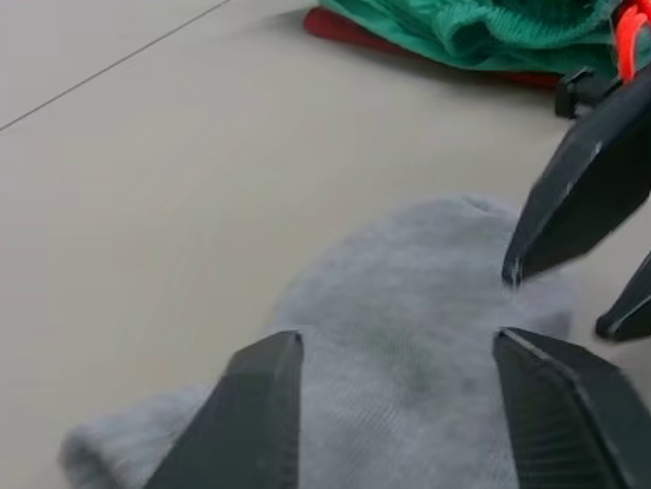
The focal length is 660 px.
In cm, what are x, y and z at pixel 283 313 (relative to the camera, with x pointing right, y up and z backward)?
(-1.3, -2.1, -19.7)

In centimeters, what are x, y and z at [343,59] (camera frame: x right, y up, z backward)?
(1.0, 10.7, -39.5)

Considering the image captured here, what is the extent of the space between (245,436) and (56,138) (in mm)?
279

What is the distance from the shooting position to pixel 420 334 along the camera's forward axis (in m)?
0.180

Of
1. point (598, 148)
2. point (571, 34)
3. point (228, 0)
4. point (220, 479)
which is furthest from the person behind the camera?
point (228, 0)

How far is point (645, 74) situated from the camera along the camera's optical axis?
0.522ft

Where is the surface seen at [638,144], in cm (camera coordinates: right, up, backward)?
(7.1, 2.3, -15.2)

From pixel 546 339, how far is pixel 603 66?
0.266m

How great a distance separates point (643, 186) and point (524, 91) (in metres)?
0.202

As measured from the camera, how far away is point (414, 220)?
0.226 metres

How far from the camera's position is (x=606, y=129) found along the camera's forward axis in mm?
146

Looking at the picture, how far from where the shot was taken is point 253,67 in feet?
1.268

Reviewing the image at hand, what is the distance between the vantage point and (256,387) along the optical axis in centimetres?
7.6

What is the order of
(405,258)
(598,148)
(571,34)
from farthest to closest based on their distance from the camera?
(571,34)
(405,258)
(598,148)

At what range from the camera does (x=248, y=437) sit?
0.067 m

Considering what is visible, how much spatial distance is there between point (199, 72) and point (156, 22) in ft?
0.345

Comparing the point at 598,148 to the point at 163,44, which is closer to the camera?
the point at 598,148

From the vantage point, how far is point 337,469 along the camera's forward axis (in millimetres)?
145

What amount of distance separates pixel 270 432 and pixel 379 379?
10.3cm

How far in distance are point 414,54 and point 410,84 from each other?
4.0cm

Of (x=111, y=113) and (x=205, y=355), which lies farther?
(x=111, y=113)

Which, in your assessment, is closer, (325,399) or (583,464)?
(583,464)

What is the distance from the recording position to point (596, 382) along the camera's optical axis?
0.239 feet
